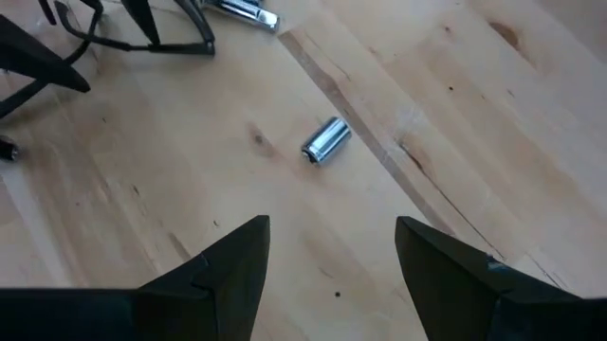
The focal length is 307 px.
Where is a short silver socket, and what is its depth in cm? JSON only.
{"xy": [324, 141], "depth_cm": 16.8}
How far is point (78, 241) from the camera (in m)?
0.159
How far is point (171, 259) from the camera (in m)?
0.159
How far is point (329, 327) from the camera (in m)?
0.153
